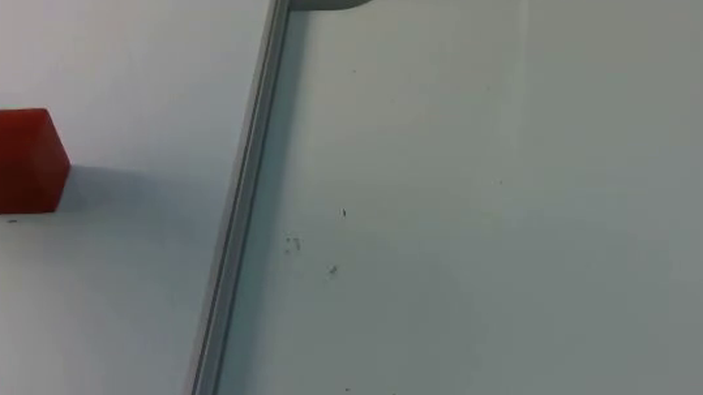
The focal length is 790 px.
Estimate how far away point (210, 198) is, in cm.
54.9
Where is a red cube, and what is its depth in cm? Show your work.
Position in the image: (25, 166)
Endpoints: (25, 110), (25, 213)
Apparent size = 213 - 110 = 103 px
True size ≈ 6.7 cm
Distance = focal length · true size / apparent size = 790 · 6.7 / 103 = 51.4 cm
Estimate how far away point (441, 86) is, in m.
0.639
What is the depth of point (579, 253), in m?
0.518
